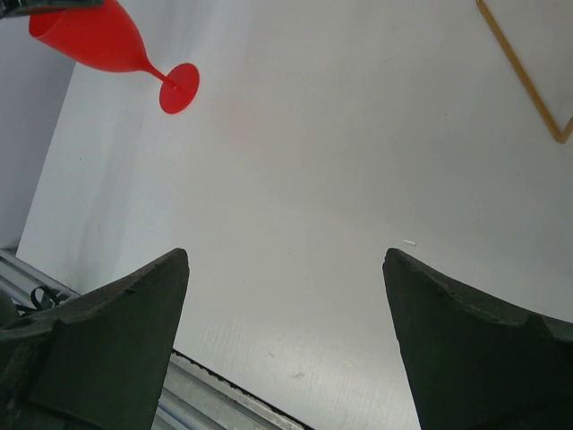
Which sits further from the lens, the spot at (x=174, y=265) or the spot at (x=231, y=374)?
spot at (x=231, y=374)
Okay, the spot at (x=396, y=13) versus the spot at (x=119, y=193): which one's closer to the camera?
spot at (x=396, y=13)
Compute the depth of the spot at (x=7, y=141) in camera coordinates. Report lengths in mm.
629
What's the depth to the spot at (x=553, y=61)? Report lengths in mm.
269
